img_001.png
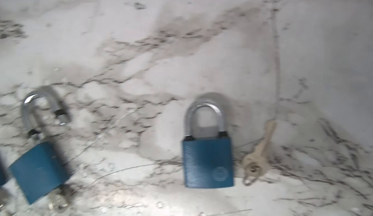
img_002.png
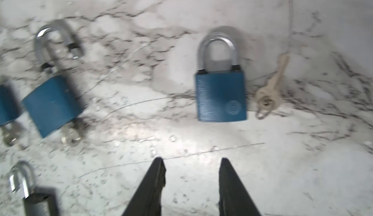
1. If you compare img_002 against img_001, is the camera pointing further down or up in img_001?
up
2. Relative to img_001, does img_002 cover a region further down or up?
down
